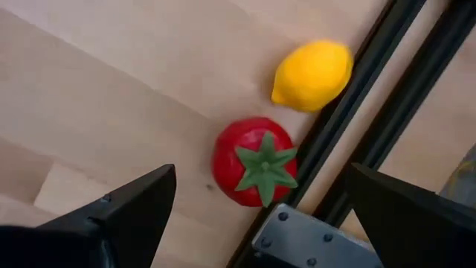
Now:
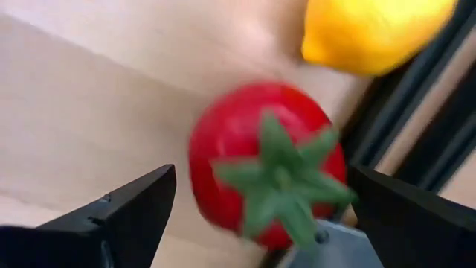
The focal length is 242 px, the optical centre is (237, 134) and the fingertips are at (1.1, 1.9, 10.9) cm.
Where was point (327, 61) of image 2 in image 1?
[285, 103]
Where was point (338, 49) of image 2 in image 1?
[289, 98]
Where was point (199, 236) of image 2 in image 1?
[200, 213]
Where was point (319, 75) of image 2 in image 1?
[284, 111]
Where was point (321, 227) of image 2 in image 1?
[282, 208]
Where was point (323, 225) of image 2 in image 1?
[283, 207]
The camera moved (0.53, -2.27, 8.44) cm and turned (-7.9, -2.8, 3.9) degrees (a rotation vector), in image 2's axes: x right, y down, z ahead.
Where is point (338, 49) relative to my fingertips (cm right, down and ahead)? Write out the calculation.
Same point in image 1: (289, 98)
Lens distortion: small
With the camera's turn undone = (289, 98) rotated by (7.9, 2.8, -3.9) degrees = (300, 58)
Shift in x = 300 - 338 = -38 px
Pixels from centre = 300 - 237 = 63 px
Depth = (focal length × move right - pixels from centre × move ahead) / shift = (242 × 0.53 - 63 × 8.44) / (-38) = (128.26 - 531.72) / (-38) = -403.46 / (-38) = 10.6 cm
Right of the camera = (x - centre x) × depth / focal length = (338 - 237) × 10.6 / 242 = 4.4 cm
Down from the camera = (y - centre y) × depth / focal length = (49 - 134) × 10.6 / 242 = -3.7 cm
Offset = (right, down, depth) - fingertips = (4.4, -3.7, 10.6) - (1.1, 1.9, 10.9) = (3.3, -5.6, -0.3) cm
Between the fingers? no
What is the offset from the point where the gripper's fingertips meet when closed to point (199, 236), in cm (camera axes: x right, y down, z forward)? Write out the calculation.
Same point in image 1: (200, 213)
Lens distortion: small
With the camera's turn undone = (200, 213) rotated by (7.9, 2.8, -3.9) degrees = (217, 179)
Shift in y = 179 - 236 = -57 px
Pixels from centre = 179 - 134 = 45 px
Depth = (focal length × move down - pixels from centre × move ahead) / shift = (242 × (-2.27) - 45 × 8.44) / (-57) = (-549.34 - 379.8) / (-57) = -929.14 / (-57) = 16.3 cm
Right of the camera = (x - centre x) × depth / focal length = (199 - 237) × 16.3 / 242 = -2.6 cm
Down from the camera = (y - centre y) × depth / focal length = (236 - 134) × 16.3 / 242 = 6.9 cm
Offset = (right, down, depth) - fingertips = (-2.6, 6.9, 16.3) - (1.1, 1.9, 10.9) = (-3.7, 5.0, 5.4) cm
Between the fingers? no
